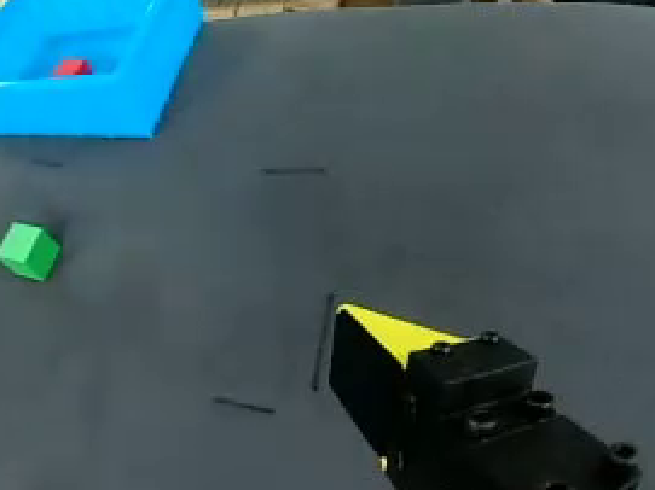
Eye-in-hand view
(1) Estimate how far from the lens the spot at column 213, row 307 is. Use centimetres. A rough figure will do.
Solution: About 31 centimetres
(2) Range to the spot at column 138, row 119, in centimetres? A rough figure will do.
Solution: About 36 centimetres
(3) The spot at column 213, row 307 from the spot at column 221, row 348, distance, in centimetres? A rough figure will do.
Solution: About 3 centimetres
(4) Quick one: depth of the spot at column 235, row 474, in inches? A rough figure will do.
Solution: About 10 inches
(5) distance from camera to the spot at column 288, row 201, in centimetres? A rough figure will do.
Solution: About 34 centimetres
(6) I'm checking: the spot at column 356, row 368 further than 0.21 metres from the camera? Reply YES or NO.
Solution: NO
